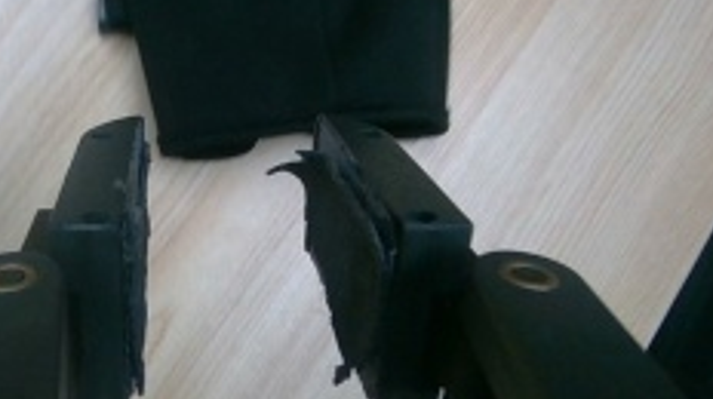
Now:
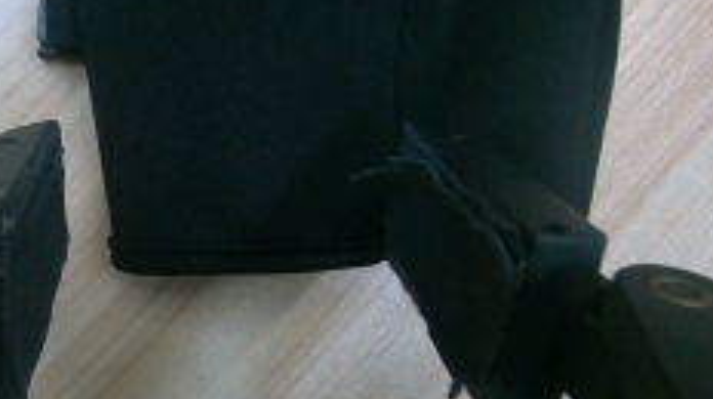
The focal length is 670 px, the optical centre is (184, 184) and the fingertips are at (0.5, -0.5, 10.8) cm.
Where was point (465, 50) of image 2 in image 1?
[364, 8]
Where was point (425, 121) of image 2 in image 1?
[345, 55]
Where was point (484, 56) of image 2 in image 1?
[375, 11]
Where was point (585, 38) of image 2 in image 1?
out of view
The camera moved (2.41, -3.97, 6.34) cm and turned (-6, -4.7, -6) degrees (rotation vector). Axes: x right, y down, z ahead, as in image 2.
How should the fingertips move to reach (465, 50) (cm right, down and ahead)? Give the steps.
In image 1: (364, 8)
Lens distortion: small
With the camera's turn undone = (364, 8) rotated by (6, 4.7, 6) degrees = (454, -51)
Disparity in y = -51 - 50 = -101 px
Pixels from centre = -51 - 184 = -235 px
Depth = (focal length * move down - pixels from centre * move ahead) / disparity = (670 * (-3.97) - (-235) * 6.34) / (-101) = (-2659.9 - (-1489.9)) / (-101) = -1170 / (-101) = 11.6 cm
Right of the camera = (x - centre x) * depth / focal length = (465 - 184) * 11.6 / 670 = 4.9 cm
Down from the camera = (y - centre y) * depth / focal length = (50 - 184) * 11.6 / 670 = -2.3 cm
Offset = (right, down, depth) - fingertips = (4.9, -2.3, 11.6) - (0.5, -0.5, 10.8) = (4.4, -1.8, 0.8) cm
Would closing now pinch that exact spot? maybe
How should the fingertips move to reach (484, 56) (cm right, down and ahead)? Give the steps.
In image 1: (375, 11)
Lens distortion: small
With the camera's turn undone = (375, 11) rotated by (6, 4.7, 6) degrees = (465, -47)
Disparity in y = -47 - 56 = -103 px
Pixels from centre = -47 - 184 = -231 px
Depth = (focal length * move down - pixels from centre * move ahead) / disparity = (670 * (-3.97) - (-231) * 6.34) / (-103) = (-2659.9 - (-1464.54)) / (-103) = -1195.36 / (-103) = 11.6 cm
Right of the camera = (x - centre x) * depth / focal length = (484 - 184) * 11.6 / 670 = 5.2 cm
Down from the camera = (y - centre y) * depth / focal length = (56 - 184) * 11.6 / 670 = -2.2 cm
Offset = (right, down, depth) - fingertips = (5.2, -2.2, 11.6) - (0.5, -0.5, 10.8) = (4.7, -1.7, 0.8) cm
Would closing now pinch that exact spot? maybe
